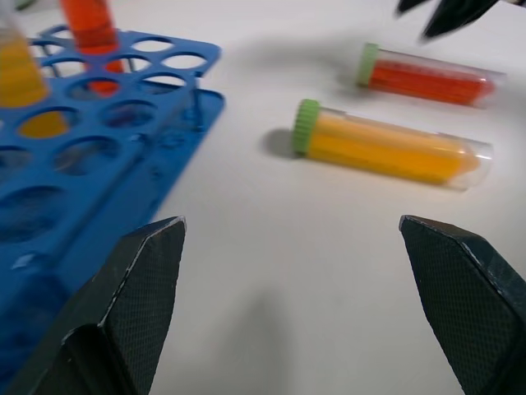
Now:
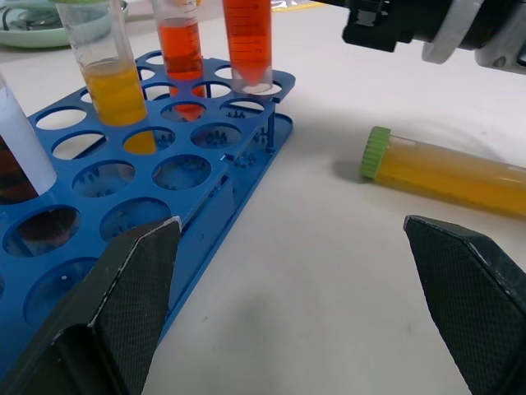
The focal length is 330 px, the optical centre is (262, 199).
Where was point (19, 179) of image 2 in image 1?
out of view
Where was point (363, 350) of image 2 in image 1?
[293, 330]
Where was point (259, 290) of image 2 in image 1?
[185, 279]
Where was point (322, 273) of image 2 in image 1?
[252, 255]
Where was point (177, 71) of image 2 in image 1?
[87, 45]
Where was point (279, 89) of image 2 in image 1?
[203, 61]
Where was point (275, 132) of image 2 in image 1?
[203, 110]
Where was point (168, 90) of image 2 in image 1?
[80, 66]
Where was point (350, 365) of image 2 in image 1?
[280, 347]
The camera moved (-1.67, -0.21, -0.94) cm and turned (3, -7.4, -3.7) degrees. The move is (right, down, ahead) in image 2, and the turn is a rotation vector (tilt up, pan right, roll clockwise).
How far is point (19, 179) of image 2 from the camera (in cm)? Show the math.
In image 1: out of view, so can't triangulate
Depth by eye ≈ 14.0 cm
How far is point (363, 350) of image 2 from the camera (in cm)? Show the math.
In image 1: (293, 330)
Lens distortion: small
Without the rotation = (293, 330) rotated by (-3, 7.4, 3.7) degrees = (328, 356)
Shift in x = 328 - 363 = -35 px
Pixels from centre = 328 - 262 = 66 px
Depth = (focal length * move right - pixels from centre * move ahead) / shift = (330 * (-1.67) - 66 * (-0.94)) / (-35) = (-551.1 - (-62.04)) / (-35) = -489.06 / (-35) = 14.0 cm
